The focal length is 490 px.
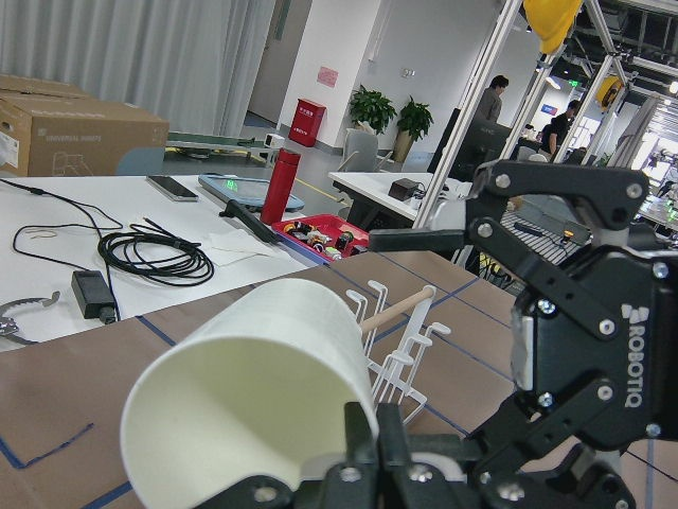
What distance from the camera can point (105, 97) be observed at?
3616mm

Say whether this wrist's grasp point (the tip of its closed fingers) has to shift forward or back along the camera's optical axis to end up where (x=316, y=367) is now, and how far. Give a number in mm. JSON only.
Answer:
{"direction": "forward", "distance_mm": 52}

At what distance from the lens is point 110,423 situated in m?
0.53

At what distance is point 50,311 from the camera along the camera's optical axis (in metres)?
0.78

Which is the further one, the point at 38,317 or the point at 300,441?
the point at 38,317

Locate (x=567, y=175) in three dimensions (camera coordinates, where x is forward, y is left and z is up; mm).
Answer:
(180, -83, 30)

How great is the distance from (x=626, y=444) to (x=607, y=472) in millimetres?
16

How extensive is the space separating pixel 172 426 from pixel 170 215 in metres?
1.16

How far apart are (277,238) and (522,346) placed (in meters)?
1.15

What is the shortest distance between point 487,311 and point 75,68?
3.38m

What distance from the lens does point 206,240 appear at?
119.7cm

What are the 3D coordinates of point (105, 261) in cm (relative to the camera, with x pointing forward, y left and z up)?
(95.9, 46.1, -0.9)

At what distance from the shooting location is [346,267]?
1142 millimetres

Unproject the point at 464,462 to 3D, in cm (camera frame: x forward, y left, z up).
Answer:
(21.2, -5.3, -8.9)

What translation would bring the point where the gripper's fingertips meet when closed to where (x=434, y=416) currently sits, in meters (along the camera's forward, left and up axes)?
(0.582, -0.128, -0.184)

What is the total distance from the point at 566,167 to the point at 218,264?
3.268ft

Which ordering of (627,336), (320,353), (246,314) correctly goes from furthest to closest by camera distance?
(627,336)
(246,314)
(320,353)

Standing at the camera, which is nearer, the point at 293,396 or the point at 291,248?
the point at 293,396

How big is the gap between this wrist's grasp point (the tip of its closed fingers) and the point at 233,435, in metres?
0.06

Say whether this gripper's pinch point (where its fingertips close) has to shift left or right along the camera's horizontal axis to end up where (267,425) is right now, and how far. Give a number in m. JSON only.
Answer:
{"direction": "left", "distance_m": 0.042}

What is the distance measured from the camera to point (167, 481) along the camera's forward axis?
159 mm

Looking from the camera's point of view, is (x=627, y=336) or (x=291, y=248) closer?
(x=627, y=336)

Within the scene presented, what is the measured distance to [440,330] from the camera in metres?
0.66

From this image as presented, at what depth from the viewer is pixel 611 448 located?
18.9cm

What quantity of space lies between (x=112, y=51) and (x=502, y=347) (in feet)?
11.71

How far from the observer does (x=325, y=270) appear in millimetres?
1087

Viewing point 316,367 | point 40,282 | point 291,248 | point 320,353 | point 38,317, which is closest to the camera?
point 320,353
